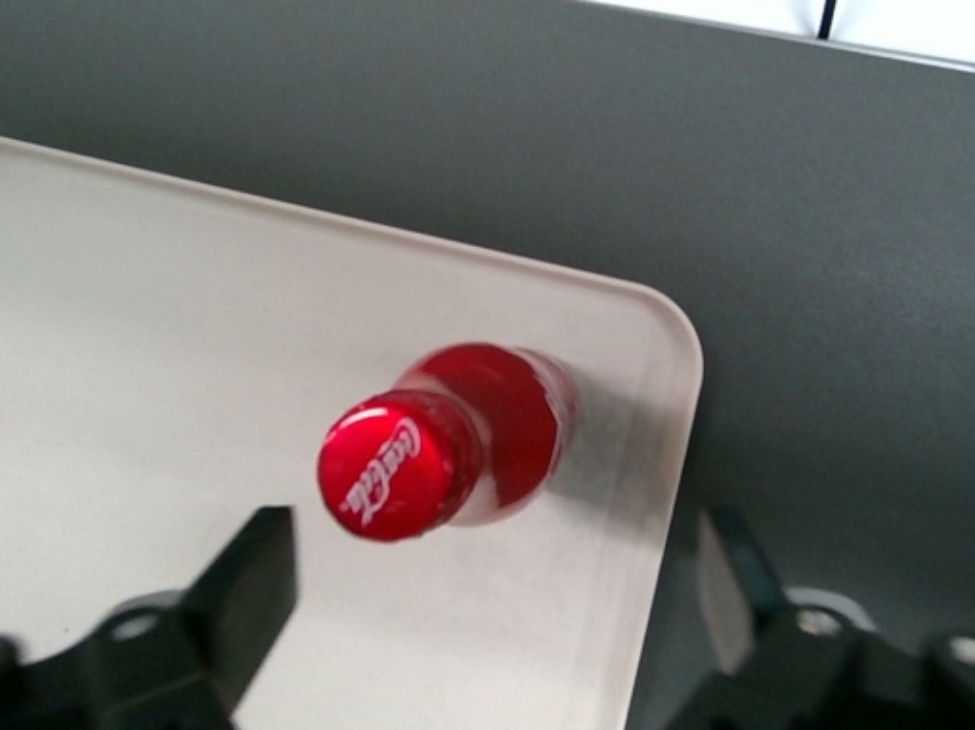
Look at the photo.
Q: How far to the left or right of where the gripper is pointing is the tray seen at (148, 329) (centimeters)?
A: left 17.1 centimeters
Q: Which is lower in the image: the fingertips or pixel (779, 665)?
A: pixel (779, 665)
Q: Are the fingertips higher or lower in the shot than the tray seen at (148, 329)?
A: lower
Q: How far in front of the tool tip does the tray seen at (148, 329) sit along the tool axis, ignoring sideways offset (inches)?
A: 7.3 inches
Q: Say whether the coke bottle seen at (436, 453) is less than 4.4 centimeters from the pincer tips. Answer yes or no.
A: yes
